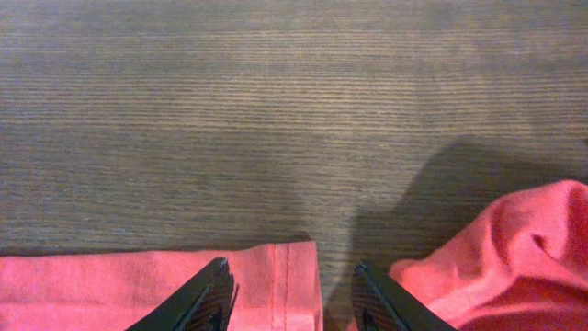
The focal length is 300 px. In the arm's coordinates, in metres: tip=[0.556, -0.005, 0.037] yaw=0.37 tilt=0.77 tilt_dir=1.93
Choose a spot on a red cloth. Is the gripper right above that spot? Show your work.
Red cloth: pixel (76, 292)
Where the gripper would land: (290, 273)
Offset right in the picture: about -0.097 m
Offset up in the picture: about -0.010 m
Picture right, in the arm's axes = (cos(yaw), sin(yaw)) = (cos(0.37), sin(0.37)) = (0.932, 0.362)
Picture up, in the arm's axes = (-sin(yaw), cos(yaw)) = (-0.362, 0.932)
Move = offset right * picture right + offset up * picture up = -0.097 * (0.932, 0.362) + (-0.010) * (-0.362, 0.932) = (-0.087, -0.044) m
Goal = tip + move = (0.556, -0.005) + (-0.087, -0.044) = (0.469, -0.049) m
Length of the move = sqrt((-0.087)^2 + (-0.044)^2) = 0.097 m
Lined up (within 0.02 m)? 0.097 >= 0.02, so no
